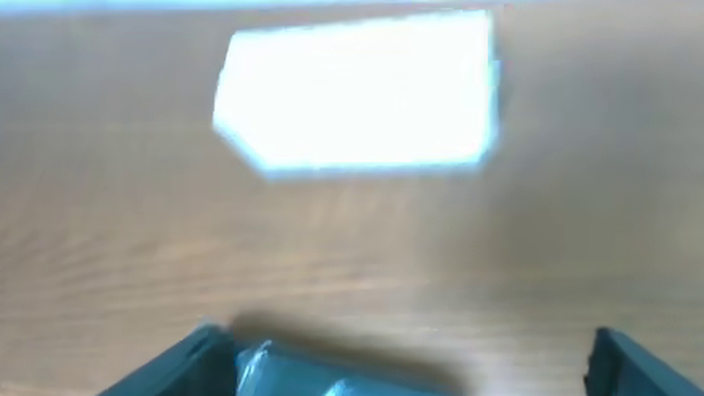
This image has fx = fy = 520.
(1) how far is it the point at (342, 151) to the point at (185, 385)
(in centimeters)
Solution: 32.2 cm
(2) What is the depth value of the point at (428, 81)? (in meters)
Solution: 0.310 m
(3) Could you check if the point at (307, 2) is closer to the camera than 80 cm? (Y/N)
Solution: Y
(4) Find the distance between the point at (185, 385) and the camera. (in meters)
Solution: 0.073 m
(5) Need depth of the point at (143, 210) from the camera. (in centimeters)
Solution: 42.9 cm
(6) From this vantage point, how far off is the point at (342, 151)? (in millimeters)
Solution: 389 mm
